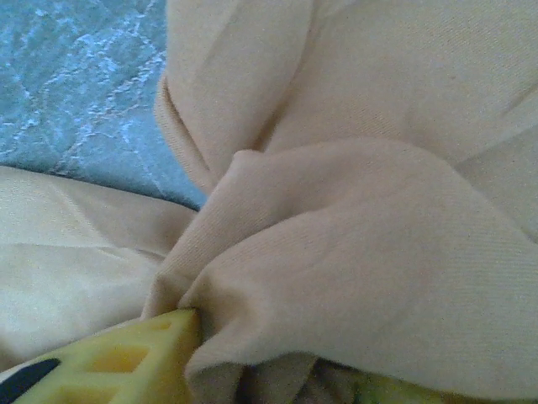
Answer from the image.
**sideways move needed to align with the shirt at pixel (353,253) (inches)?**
0.6 inches right

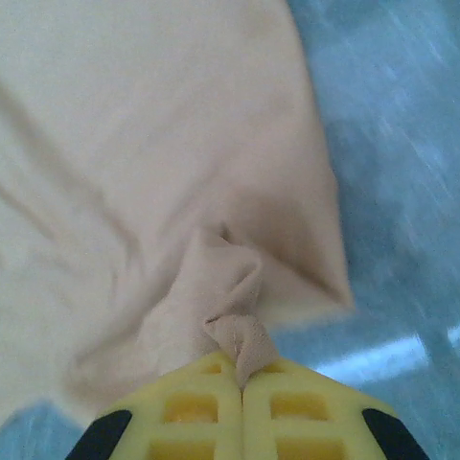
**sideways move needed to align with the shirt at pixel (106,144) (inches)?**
2.5 inches left

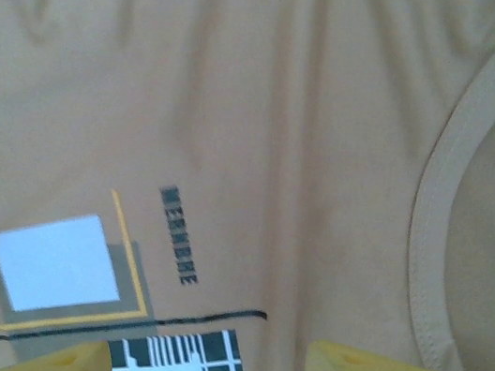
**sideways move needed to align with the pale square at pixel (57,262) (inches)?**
2.9 inches left

